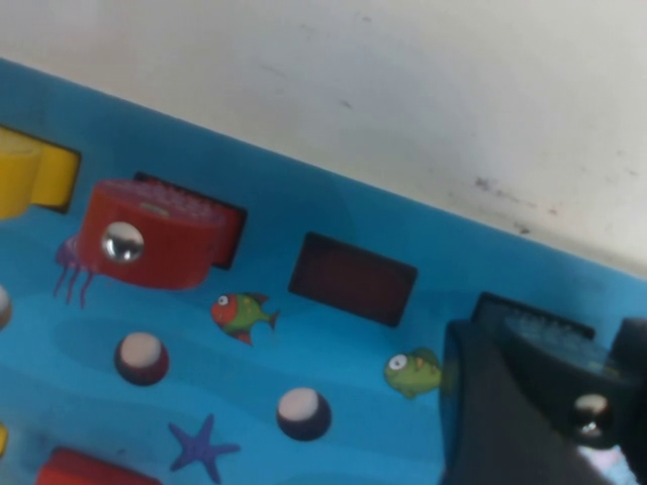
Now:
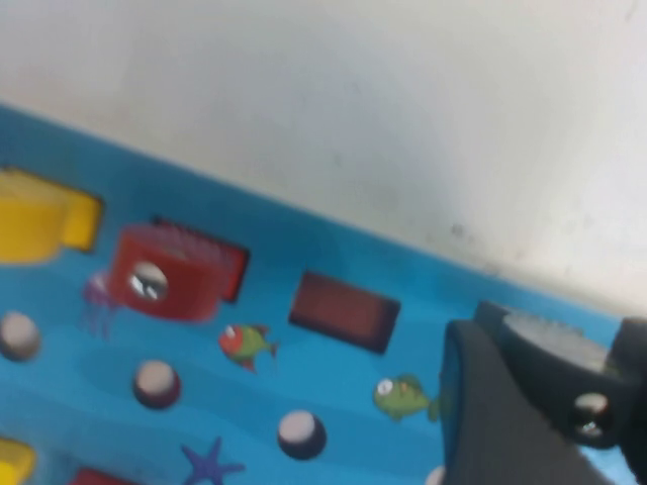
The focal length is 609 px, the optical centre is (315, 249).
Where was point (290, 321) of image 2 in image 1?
[292, 290]
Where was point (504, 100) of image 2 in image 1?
[542, 34]
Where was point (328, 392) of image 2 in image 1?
[333, 368]
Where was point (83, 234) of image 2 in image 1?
[58, 193]
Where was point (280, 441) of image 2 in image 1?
[280, 420]
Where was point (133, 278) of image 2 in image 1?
[107, 239]
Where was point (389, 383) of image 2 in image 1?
[403, 358]
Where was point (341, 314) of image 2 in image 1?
[349, 282]
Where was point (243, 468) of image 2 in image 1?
[238, 449]
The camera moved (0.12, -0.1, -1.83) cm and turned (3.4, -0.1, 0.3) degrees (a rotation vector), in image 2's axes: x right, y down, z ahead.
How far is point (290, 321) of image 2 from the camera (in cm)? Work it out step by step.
Same point in image 1: (292, 290)
Lens distortion: small
With the camera's turn undone = (292, 290) rotated by (-3.4, 0.1, -0.3) degrees = (293, 327)
Parallax in y = 327 - 321 = 6 px, too small to triangulate
Estimated depth: about 15.3 cm
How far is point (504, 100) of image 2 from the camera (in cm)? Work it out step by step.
Same point in image 1: (542, 34)
Lens distortion: small
With the camera's turn undone = (542, 34) rotated by (-3.4, 0.1, -0.3) degrees = (538, 73)
Parallax in x = 538 - 504 = 34 px
Pixels from centre = 538 - 315 = 223 px
Depth = (focal length * move right - pixels from centre * move ahead) / parallax = (609 * 0.12 - 223 * (-1.83)) / 34 = (73.08 - (-408.09)) / 34 = 481.17 / 34 = 14.2 cm
